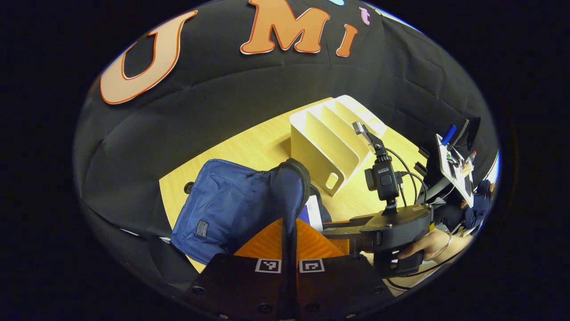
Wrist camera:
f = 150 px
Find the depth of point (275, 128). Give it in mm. 654 mm
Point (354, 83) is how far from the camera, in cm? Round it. 89 cm
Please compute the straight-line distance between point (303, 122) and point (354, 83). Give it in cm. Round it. 89 cm
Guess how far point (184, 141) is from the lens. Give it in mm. 440 mm
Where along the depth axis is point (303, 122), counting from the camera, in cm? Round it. 46 cm
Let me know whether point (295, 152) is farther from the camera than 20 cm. yes
